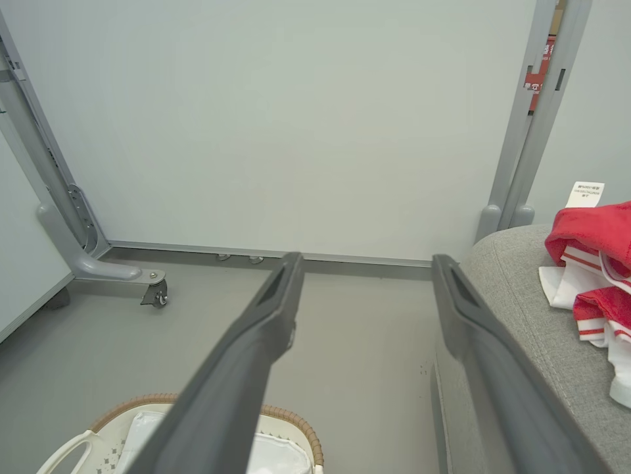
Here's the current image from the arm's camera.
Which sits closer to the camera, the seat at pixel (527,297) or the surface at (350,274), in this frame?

The seat at pixel (527,297).

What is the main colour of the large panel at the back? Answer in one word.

White

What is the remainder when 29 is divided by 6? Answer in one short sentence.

The remainder is 5.

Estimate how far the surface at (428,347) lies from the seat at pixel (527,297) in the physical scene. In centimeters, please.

Roughly 40.1cm.

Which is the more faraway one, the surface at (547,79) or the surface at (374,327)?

The surface at (374,327).

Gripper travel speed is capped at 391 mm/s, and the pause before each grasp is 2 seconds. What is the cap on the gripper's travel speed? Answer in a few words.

391 mm/s

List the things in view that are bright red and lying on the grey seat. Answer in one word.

Clothing

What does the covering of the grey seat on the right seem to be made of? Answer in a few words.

Woven fabric

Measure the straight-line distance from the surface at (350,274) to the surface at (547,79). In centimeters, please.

Roughly 60.7cm.

